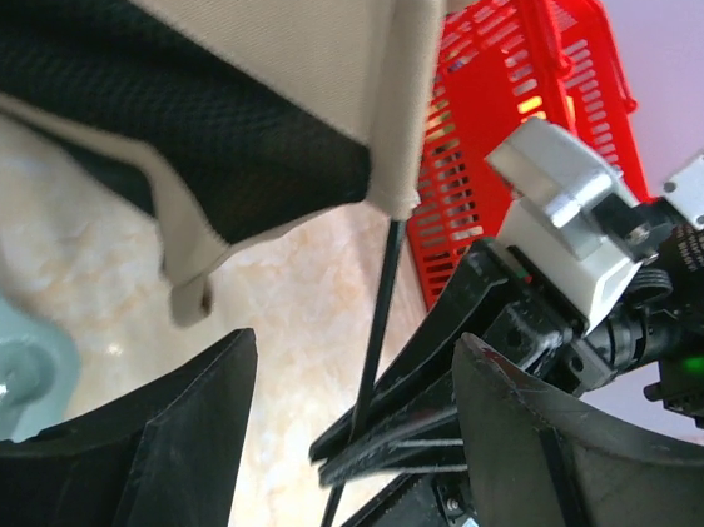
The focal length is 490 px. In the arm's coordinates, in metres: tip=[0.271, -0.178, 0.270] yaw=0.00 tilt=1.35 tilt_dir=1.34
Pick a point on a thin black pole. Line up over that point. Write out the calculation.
Thin black pole: at (360, 418)
Where the gripper would land: (72, 414)
Gap right in the image ≈ 0.059 m
Gap up in the image ≈ -0.013 m
Image right, in the arm's axes = (cos(yaw), sin(yaw)) = (cos(0.00), sin(0.00)) = (1.000, 0.000)
Image up, in the arm's axes = (-sin(yaw), cos(yaw)) = (0.000, 1.000)
Move = gap right * image right + gap up * image up = 0.059 * (1.000, 0.000) + (-0.013) * (0.000, 1.000) = (0.059, -0.013) m
Goal = tip + move = (0.271, -0.178) + (0.059, -0.013) = (0.330, -0.191) m
Length of the move = sqrt(0.059^2 + (-0.013)^2) = 0.060 m
Already lined up (within 0.02 m)? 0.060 >= 0.02, so no
